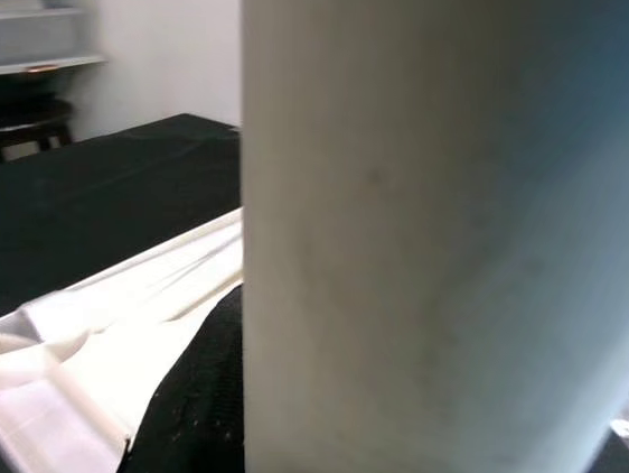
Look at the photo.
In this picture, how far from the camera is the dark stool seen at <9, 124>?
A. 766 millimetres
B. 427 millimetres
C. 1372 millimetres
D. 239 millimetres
A
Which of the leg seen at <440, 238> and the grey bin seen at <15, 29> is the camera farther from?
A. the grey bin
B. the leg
A
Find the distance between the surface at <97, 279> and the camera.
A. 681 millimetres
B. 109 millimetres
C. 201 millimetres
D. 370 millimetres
D
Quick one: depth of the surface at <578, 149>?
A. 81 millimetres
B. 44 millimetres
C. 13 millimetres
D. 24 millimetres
B
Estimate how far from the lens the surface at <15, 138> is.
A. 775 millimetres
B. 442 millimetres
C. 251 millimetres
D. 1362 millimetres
A
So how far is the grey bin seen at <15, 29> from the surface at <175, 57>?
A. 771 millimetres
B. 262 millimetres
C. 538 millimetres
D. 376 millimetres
B
